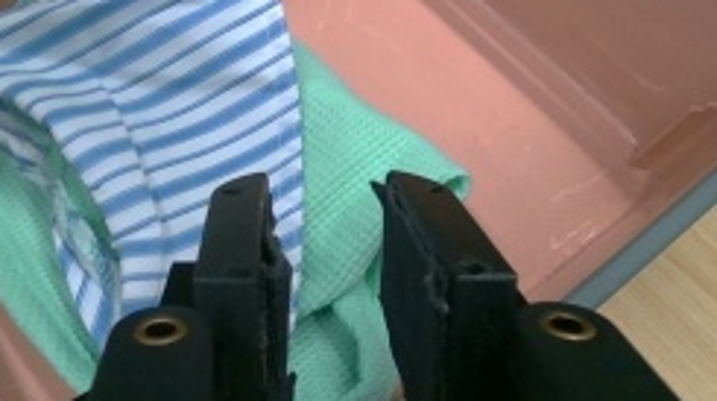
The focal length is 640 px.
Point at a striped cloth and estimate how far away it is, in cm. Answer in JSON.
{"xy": [127, 80], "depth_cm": 20.2}
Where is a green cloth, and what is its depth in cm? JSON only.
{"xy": [355, 144], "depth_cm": 19.5}
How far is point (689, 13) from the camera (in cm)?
20.3
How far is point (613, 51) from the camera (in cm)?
22.8
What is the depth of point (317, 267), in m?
0.18
